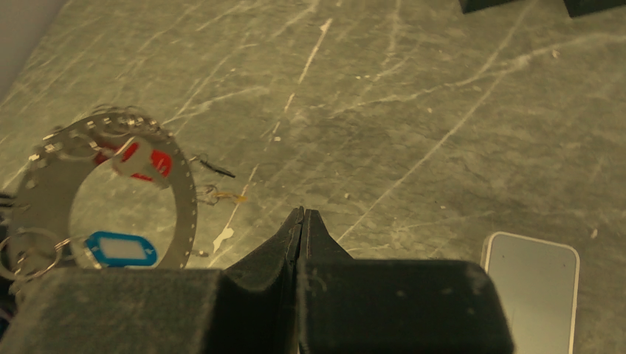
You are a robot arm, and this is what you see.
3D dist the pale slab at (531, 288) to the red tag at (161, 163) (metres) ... 0.308
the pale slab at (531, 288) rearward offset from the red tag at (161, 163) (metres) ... 0.049
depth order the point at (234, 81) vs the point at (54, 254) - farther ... point at (234, 81)
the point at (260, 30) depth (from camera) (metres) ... 0.442
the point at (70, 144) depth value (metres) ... 0.173
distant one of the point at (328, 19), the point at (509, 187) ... point at (328, 19)
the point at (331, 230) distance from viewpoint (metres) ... 0.344
